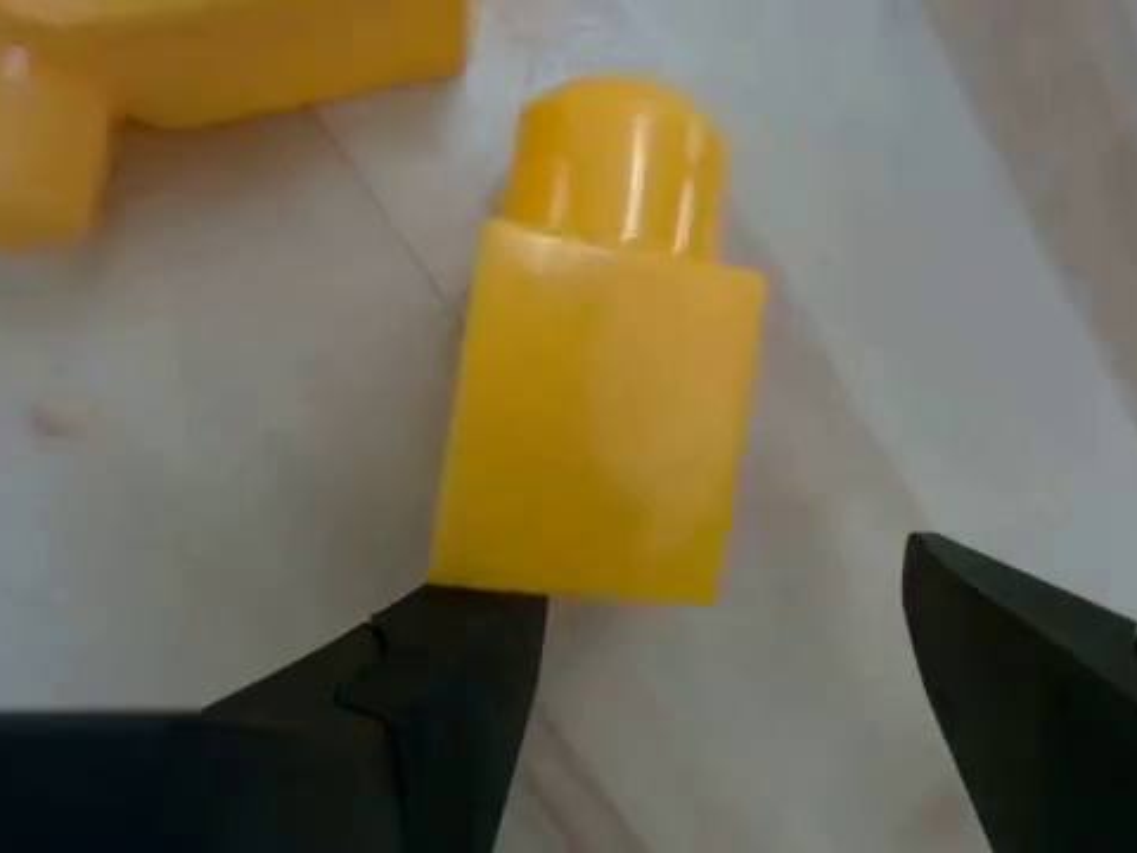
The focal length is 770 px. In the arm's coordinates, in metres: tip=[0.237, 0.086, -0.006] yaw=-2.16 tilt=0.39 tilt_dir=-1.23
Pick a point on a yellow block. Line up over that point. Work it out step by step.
Yellow block: at (612, 342)
Going straight down, the gripper lands at: (706, 545)
Offset right in the image ≈ -0.020 m
Offset up in the image ≈ 0.030 m
Image right, in the arm's axes = (cos(yaw), sin(yaw)) = (cos(-2.16), sin(-2.16)) = (-0.556, -0.831)
Image up, in the arm's axes = (-sin(yaw), cos(yaw)) = (0.831, -0.556)
Move = offset right × image right + offset up × image up = -0.020 × (-0.556, -0.831) + 0.030 × (0.831, -0.556) = (0.036, 0.000) m
Goal = tip + move = (0.237, 0.086) + (0.036, 0.000) = (0.273, 0.086) m
Distance to move = √(0.036² + 0.000²) = 0.036 m
Already lined up (within 0.02 m)? 0.036 ≥ 0.02, so no
